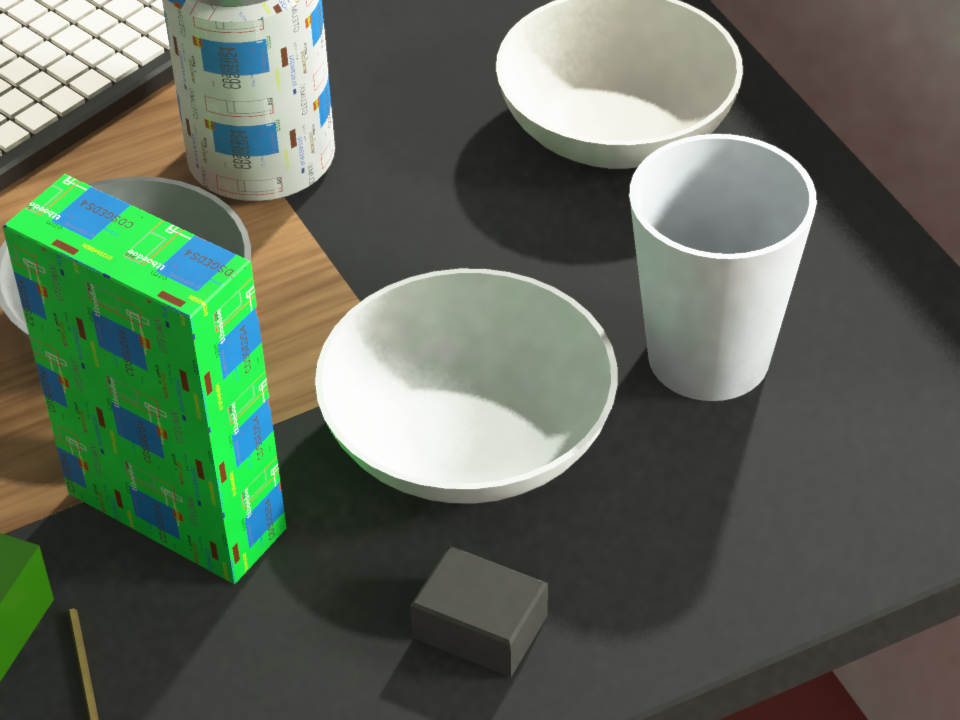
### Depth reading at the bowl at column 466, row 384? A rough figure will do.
The bowl at column 466, row 384 is at a depth of 1.00 metres.

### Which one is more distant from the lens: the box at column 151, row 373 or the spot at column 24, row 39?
When the box at column 151, row 373 and the spot at column 24, row 39 are compared by camera distance, the farther is the spot at column 24, row 39.

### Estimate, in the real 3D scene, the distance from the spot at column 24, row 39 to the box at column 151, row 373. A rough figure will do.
The direct distance between the spot at column 24, row 39 and the box at column 151, row 373 works out to 0.39 metres.

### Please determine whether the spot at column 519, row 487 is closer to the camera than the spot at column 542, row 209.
Yes.

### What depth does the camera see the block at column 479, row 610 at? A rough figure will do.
From the look of it, the block at column 479, row 610 is 0.89 metres from the camera.

